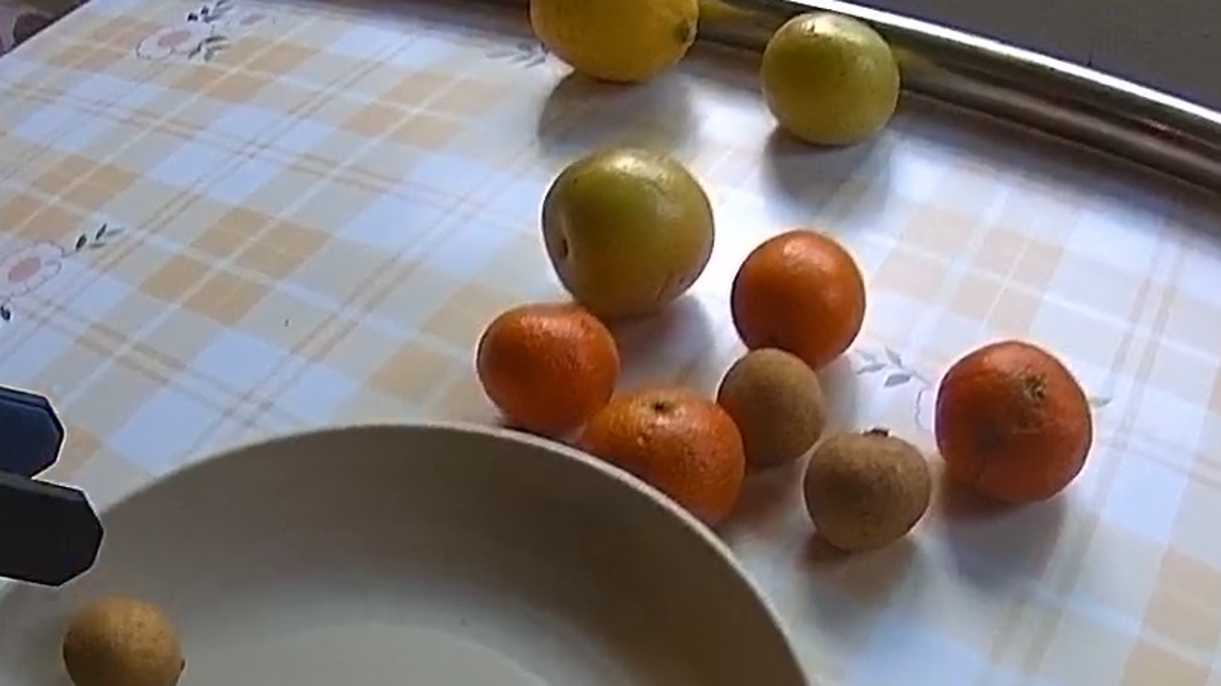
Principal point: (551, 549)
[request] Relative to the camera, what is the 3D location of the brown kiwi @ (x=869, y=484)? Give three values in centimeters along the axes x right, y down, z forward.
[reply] [6.8, -0.6, 24.4]
